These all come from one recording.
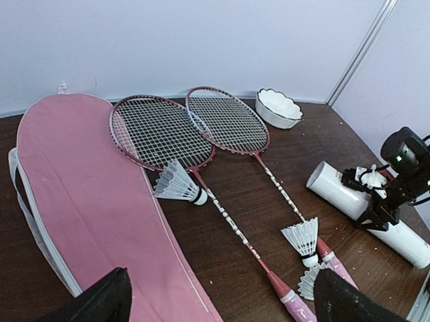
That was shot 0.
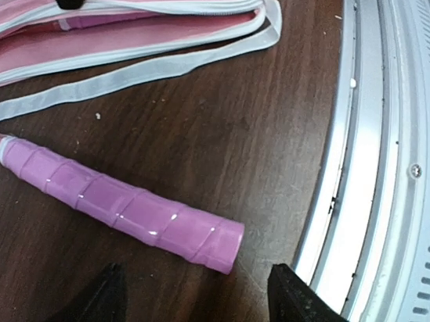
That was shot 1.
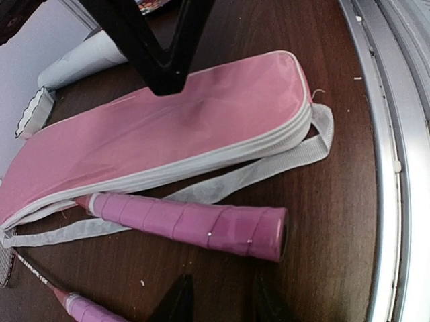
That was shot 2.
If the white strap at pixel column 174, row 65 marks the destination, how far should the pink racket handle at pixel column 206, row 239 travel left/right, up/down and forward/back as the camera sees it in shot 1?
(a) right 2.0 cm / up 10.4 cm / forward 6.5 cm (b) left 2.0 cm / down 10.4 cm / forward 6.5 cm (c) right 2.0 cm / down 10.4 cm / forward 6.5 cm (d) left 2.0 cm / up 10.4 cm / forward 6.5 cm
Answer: (d)
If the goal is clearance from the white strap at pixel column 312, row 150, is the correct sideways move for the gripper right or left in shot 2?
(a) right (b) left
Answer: (b)
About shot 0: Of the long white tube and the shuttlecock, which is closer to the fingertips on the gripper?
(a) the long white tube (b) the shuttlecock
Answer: (b)
